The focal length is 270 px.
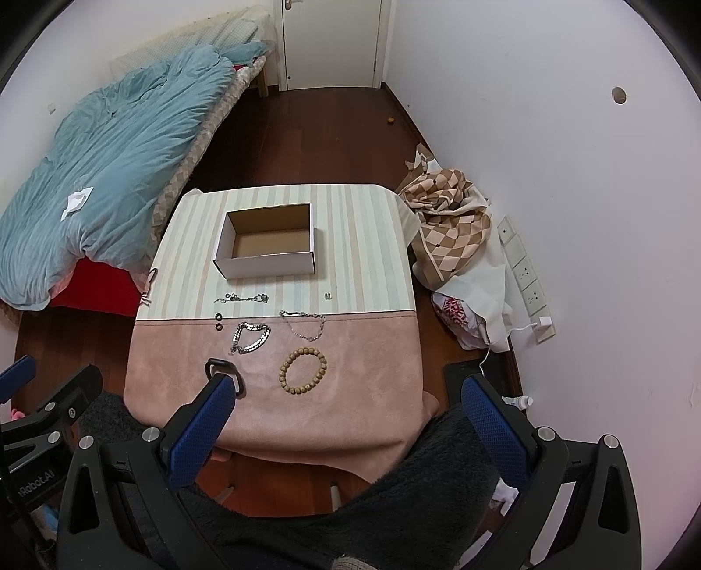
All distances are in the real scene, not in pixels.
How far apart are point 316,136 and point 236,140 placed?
55.0cm

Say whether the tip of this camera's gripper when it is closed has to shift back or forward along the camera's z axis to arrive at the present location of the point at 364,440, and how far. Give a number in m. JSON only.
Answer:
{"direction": "forward", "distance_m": 0.251}

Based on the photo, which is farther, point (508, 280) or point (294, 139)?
point (294, 139)

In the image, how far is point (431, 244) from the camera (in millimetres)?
893

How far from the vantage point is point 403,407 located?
1.329ft

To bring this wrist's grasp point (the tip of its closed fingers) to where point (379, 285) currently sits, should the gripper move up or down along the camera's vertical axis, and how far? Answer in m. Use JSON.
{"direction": "up", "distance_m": 0.059}

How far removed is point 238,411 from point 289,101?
2280 millimetres

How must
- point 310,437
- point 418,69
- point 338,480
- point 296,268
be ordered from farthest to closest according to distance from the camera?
point 418,69
point 338,480
point 296,268
point 310,437

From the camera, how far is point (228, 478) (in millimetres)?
663

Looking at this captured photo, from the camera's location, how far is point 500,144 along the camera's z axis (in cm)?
74.4

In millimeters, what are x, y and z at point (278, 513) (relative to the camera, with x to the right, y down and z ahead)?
(-218, 675, 626)

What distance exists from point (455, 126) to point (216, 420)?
4.516 ft

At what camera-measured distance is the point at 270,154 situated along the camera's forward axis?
1.382 m

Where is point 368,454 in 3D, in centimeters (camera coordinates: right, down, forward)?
(3.3, 25.4, 38.8)

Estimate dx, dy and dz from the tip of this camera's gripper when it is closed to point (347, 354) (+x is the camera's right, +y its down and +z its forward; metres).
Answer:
(-0.003, 0.058, 0.313)

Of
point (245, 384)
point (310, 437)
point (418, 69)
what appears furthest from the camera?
point (418, 69)

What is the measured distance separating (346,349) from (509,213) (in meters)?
0.763

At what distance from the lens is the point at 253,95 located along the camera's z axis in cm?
183.2

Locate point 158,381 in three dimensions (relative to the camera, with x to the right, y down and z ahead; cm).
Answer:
(-35.3, 15.4, 39.3)

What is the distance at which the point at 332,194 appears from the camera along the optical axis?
60.9 centimetres

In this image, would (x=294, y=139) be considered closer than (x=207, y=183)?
No

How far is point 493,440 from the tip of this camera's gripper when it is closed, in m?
0.075

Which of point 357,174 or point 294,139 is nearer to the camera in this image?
point 357,174

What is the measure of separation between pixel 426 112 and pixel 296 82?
1383mm

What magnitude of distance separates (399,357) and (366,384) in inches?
2.87

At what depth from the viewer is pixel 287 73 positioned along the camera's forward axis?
173.3 cm

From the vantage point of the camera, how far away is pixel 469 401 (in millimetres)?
99
